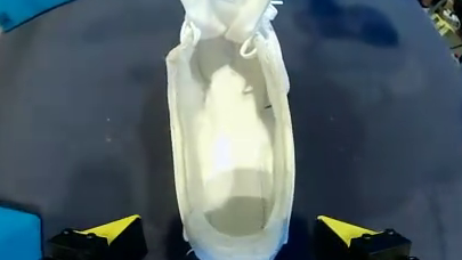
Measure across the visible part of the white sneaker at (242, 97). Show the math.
True size ~ 7.2 cm
Endpoints: (167, 103), (288, 94)
Size in pixels = sqrt((288 - 167)**2 + (103 - 94)**2) = 121 px
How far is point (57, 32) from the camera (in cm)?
32.8
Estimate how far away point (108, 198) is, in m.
0.218
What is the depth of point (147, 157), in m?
0.233
